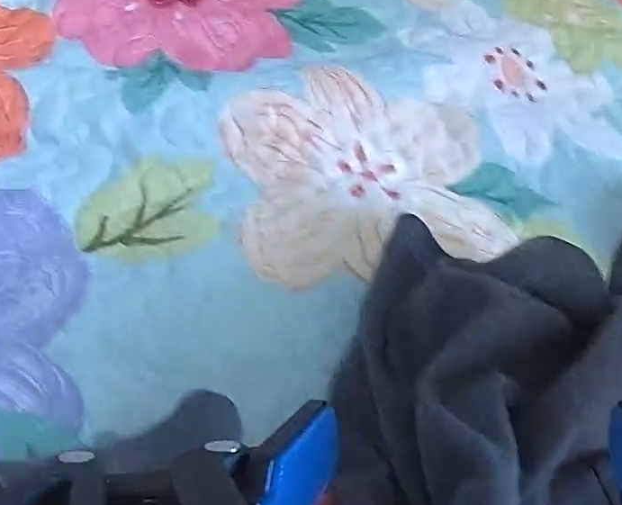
Between pixel (29,328) and pixel (220,487), what's closest to the camera?
Answer:
Pixel (220,487).
Find the depth of pixel (573,92). Use metres.
Answer:
0.41 m.
What depth would a depth sensor at the camera report for pixel (193,374), in metres?
Answer:
0.26 m.
Which of these two is further from the camera: pixel (343,202), pixel (555,159)?
Answer:
Pixel (555,159).
In the actual world, pixel (261,355) is how far from pixel (573,92), in metres?
Answer:
0.29 m.
How far away from the viewer does pixel (261,355) sit, in metres?
Answer:
0.26 m.
